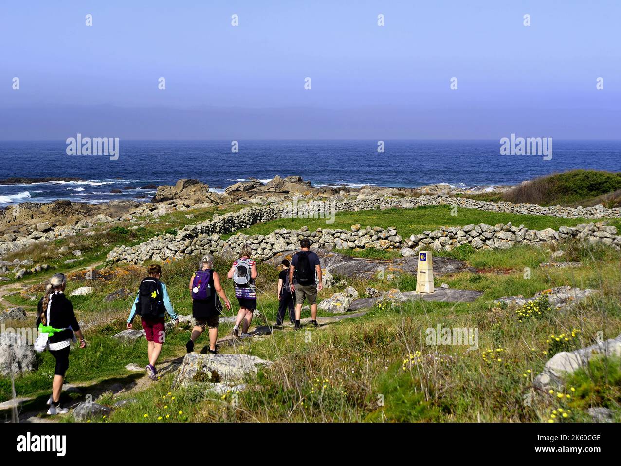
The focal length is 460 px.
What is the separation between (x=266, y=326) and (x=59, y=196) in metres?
66.7

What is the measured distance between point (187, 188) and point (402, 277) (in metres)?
48.0

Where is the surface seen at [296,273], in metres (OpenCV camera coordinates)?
(-0.33, 0.95, 10.83)

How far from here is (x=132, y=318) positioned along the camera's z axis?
8.39m

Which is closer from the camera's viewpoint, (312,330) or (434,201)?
(312,330)

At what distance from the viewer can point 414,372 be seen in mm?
6084

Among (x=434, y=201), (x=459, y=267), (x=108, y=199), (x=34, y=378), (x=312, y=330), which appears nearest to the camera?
(x=34, y=378)

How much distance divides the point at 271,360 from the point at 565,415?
440 cm

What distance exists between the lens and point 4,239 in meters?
34.7

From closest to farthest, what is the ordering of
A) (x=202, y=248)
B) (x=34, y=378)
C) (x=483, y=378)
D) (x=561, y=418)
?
(x=561, y=418)
(x=483, y=378)
(x=34, y=378)
(x=202, y=248)

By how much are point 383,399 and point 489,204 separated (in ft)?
111

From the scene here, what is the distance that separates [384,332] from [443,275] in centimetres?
833

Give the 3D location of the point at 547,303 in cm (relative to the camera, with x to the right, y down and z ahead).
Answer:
(441, 131, 859)

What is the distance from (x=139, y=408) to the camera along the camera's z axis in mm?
6486

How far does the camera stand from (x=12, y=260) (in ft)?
79.6

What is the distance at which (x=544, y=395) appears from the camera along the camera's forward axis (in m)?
5.06

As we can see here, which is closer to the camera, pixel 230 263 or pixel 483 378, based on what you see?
pixel 483 378

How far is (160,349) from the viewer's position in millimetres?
8402

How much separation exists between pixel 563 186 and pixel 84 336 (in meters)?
43.8

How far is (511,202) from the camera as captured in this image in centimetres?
4001

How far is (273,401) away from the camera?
5955 millimetres

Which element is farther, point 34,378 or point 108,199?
point 108,199

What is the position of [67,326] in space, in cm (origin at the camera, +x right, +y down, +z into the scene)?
(-381, 146, 720)
